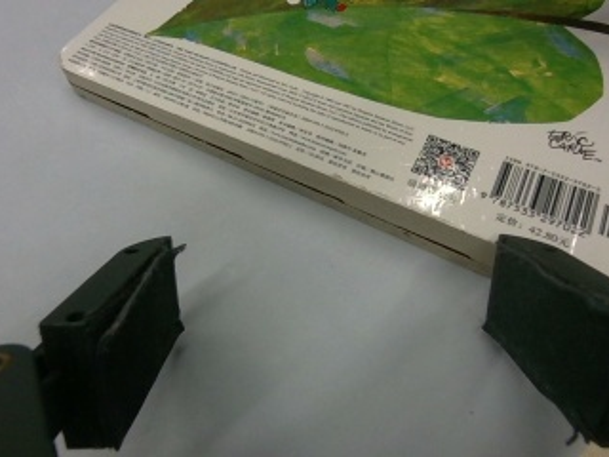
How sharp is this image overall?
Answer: It is somewhat soft and grainy, so the smallest print is hard to read.
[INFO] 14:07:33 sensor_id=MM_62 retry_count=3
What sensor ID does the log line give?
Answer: The sensor ID is MM_62.
Could you estimate how far pixel (461, 113) is from the camera? Use inches.
Answer: 4.3
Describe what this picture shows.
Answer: Two black gripper fingers are positioned over a pale, plain surface in front of a thick book lying flat, with a green leaf illustration, a QR code and a barcode on its cover.
What's the camera depth reading for pixel (128, 105)? Use inches.
Answer: 5.2
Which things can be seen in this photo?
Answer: A book, two black gripper fingers, a pale surface
What's the distance from my viewpoint to pixel (543, 35)? Use inches.
Answer: 5.4
Checking: how far is the book at (392, 86) from my camera right now? Use inches.
Answer: 4.6
